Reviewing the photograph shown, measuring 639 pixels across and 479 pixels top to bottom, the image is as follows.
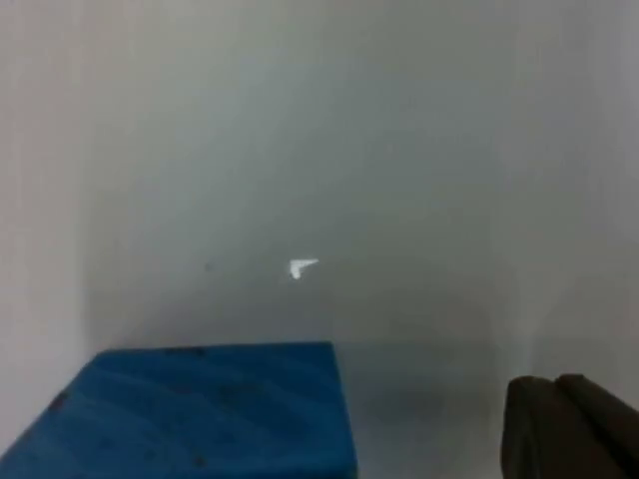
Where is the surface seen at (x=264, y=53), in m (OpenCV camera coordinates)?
(-0.011, -0.042, 0.124)

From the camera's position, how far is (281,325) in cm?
13.3

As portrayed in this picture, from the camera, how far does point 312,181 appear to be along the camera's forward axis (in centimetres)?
12.9

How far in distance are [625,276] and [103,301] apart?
11.3 cm

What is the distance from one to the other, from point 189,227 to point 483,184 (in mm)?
63

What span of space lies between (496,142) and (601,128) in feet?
0.07

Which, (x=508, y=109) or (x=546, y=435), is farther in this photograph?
(x=508, y=109)

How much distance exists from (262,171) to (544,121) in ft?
0.20

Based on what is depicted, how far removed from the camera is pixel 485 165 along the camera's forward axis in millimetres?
129

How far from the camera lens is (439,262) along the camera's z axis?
132 millimetres

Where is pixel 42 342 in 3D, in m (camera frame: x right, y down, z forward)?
(-0.060, 0.019, 0.133)

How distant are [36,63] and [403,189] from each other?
7.9 centimetres

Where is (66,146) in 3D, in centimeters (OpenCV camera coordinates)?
(-5.2, -2.3, 12.6)

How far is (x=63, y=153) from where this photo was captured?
127mm

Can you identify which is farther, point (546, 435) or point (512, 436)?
point (512, 436)

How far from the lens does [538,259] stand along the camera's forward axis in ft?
0.43

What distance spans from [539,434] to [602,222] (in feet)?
0.19

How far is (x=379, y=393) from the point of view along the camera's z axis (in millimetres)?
136

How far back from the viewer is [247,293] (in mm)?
132

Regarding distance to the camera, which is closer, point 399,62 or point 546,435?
point 546,435

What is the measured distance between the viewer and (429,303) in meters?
0.13
